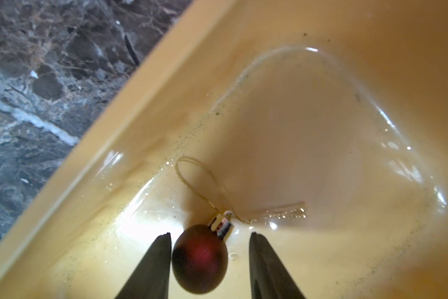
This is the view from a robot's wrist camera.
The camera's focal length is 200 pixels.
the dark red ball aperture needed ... 2.7 centimeters
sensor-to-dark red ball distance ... 9.4 centimeters
